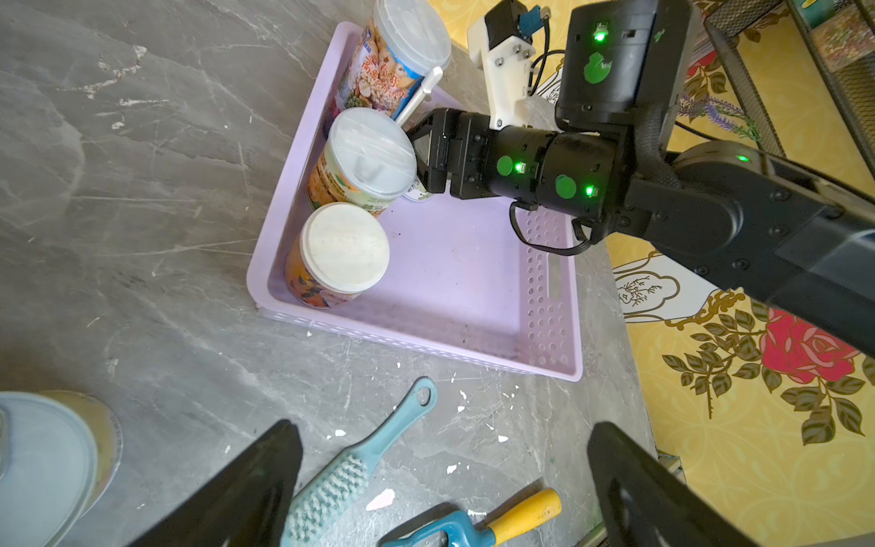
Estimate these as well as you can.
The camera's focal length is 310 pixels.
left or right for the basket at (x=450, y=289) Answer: Right.
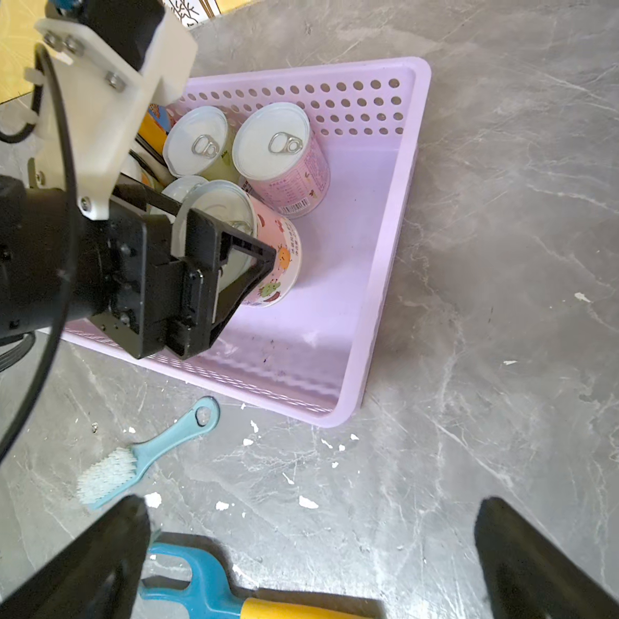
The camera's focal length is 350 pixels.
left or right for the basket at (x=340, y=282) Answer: Right.
